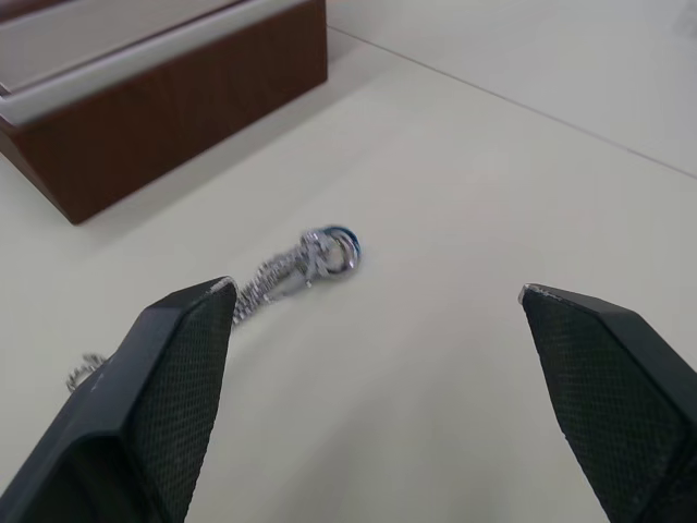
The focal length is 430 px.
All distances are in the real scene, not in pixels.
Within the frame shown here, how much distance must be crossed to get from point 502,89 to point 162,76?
0.645 ft

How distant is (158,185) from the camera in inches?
8.28

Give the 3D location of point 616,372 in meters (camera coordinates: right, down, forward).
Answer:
(0.044, 0.018, 0.068)

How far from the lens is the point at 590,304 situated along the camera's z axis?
80 millimetres

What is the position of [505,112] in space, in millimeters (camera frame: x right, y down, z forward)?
(94, -88, 246)

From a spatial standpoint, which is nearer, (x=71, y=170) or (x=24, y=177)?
(x=71, y=170)

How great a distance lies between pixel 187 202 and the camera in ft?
0.667

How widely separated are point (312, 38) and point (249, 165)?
8.1 centimetres

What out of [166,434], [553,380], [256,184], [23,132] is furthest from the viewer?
[256,184]

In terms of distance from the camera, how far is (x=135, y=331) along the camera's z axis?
68 millimetres

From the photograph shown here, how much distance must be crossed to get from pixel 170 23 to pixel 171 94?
0.053m

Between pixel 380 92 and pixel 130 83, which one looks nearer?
pixel 130 83

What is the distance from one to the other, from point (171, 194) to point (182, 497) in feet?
0.544

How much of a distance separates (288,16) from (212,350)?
0.631ft

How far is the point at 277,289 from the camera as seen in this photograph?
0.553 feet

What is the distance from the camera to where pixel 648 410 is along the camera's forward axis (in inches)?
2.43

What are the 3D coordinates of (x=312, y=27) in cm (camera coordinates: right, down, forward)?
(-1.8, -12.8, 22.8)

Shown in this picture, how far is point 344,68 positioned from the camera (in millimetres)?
279

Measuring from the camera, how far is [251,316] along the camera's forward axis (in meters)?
0.162

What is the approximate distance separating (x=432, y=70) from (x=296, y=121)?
10.3 centimetres

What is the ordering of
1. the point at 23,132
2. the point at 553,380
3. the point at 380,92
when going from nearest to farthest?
the point at 553,380, the point at 23,132, the point at 380,92

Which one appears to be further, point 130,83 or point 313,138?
point 313,138

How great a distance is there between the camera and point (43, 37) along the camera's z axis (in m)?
0.195
